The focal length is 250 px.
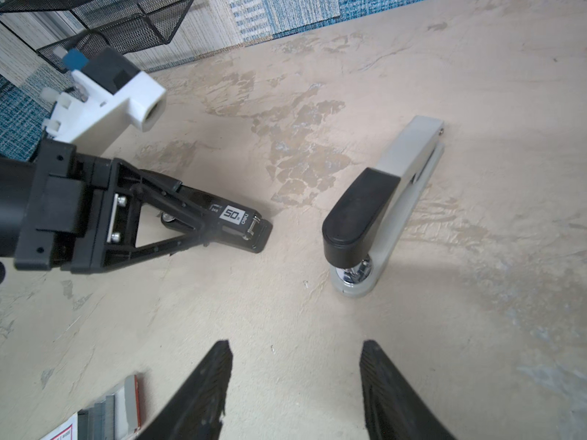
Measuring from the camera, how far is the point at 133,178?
0.538 feet

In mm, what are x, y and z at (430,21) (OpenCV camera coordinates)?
(175, -239, 313)

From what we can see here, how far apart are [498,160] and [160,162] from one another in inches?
16.21

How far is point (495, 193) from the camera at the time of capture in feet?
0.63

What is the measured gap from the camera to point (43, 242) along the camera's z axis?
5.03 inches

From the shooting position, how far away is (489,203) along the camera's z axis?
18.9 centimetres

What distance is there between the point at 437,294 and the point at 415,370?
5.0 cm

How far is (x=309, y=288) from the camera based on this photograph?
0.683 feet

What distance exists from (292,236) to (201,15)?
0.49 metres

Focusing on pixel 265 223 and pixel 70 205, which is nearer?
pixel 70 205

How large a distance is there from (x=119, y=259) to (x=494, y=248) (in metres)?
0.25

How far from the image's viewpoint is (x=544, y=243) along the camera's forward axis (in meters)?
0.17

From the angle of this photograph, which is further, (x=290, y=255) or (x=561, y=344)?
(x=290, y=255)

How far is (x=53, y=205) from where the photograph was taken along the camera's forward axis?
13.3 cm

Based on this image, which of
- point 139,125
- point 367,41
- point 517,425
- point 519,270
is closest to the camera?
point 517,425

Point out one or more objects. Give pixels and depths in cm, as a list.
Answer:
- slim black stapler [241,224]: 21.8 cm

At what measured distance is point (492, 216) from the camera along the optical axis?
18.4 cm

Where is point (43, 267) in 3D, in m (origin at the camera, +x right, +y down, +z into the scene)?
(-0.126, 0.022, 0.126)
